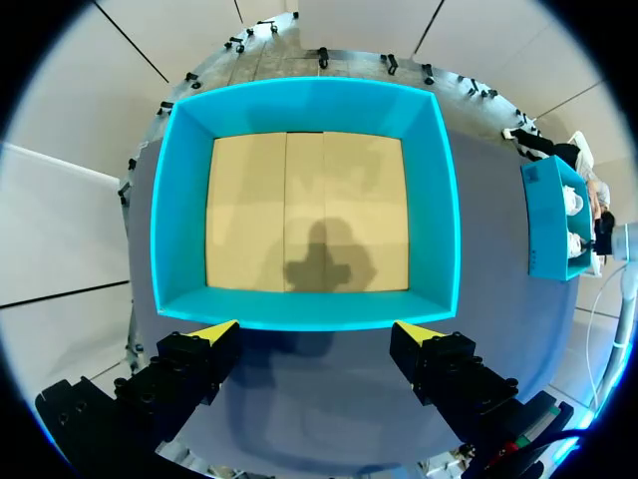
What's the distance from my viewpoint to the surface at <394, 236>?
Roughly 13.5 in
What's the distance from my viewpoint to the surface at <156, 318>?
Roughly 13.5 in
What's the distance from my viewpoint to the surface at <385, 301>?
Roughly 11.1 in
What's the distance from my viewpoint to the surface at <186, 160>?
Roughly 10.4 in
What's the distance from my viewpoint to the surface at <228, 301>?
Roughly 10.6 in
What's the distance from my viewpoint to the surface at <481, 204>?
Roughly 13.6 in
